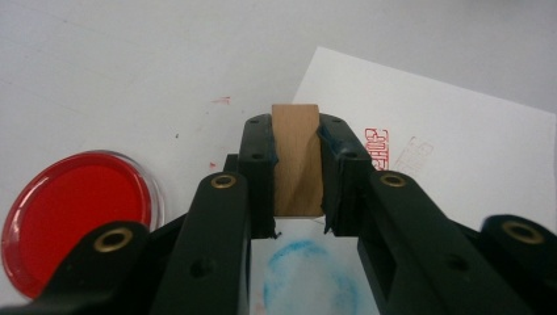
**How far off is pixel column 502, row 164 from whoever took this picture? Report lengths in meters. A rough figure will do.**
~0.15 meters

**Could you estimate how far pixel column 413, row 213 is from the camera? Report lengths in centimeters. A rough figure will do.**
~7 centimeters

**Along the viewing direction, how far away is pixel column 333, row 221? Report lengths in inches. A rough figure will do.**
~4 inches

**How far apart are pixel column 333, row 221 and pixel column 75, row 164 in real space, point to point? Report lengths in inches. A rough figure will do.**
~6 inches

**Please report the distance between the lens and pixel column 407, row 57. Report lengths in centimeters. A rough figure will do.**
~18 centimeters

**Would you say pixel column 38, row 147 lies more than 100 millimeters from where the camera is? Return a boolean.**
true

